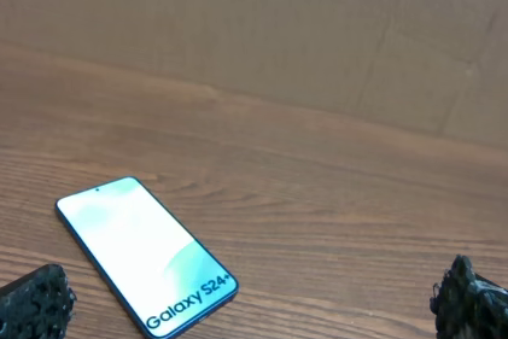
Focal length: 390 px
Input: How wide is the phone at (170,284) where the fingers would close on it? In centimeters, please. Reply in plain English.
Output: The span of the phone at (170,284) from edge to edge is 7.3 cm.
